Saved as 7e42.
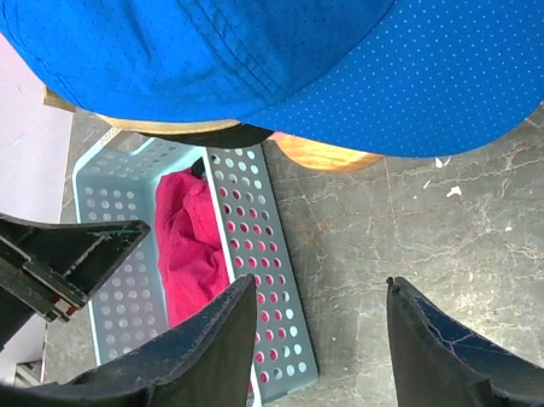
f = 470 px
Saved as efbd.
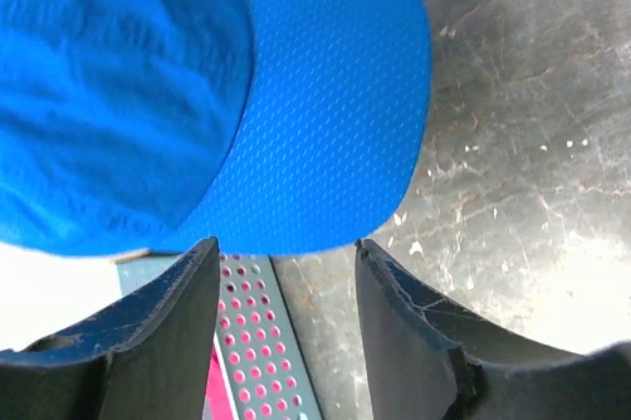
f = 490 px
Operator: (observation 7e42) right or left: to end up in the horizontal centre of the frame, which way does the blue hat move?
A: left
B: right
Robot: A
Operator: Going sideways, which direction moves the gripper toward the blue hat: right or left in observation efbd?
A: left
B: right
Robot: A
